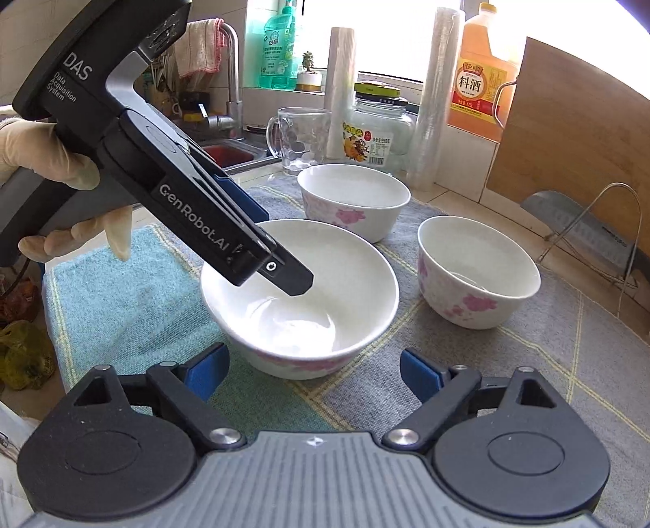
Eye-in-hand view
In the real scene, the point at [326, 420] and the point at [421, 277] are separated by 13 cm, point to point.
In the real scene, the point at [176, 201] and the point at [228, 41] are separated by 62 cm, point to point.
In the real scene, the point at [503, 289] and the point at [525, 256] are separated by 4 cm, point to point.
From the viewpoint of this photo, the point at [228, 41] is 47 cm away.
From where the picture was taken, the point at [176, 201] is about 9 cm away.
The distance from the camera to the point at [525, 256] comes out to 21 cm.
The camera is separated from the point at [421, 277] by 22 cm.
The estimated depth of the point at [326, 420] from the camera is 16 cm.
